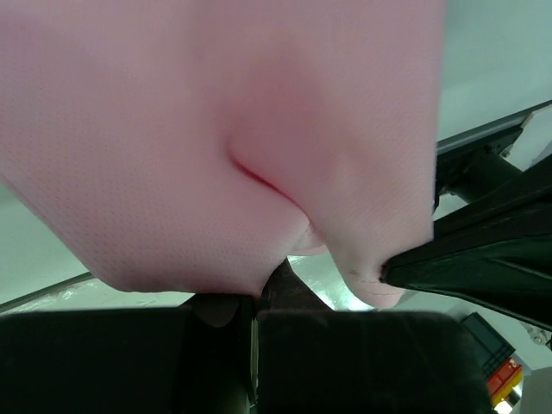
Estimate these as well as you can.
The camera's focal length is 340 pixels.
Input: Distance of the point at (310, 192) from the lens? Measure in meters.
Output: Somewhere near 0.124 meters.
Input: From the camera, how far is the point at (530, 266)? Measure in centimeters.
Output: It's about 11.4 centimeters away.
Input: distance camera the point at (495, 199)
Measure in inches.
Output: 4.4 inches, roughly.
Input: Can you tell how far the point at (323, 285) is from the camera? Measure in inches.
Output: 17.2 inches from the camera.
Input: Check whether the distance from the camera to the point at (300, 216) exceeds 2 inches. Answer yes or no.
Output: yes
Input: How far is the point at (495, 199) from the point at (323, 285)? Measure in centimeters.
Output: 34.1 centimeters or so.
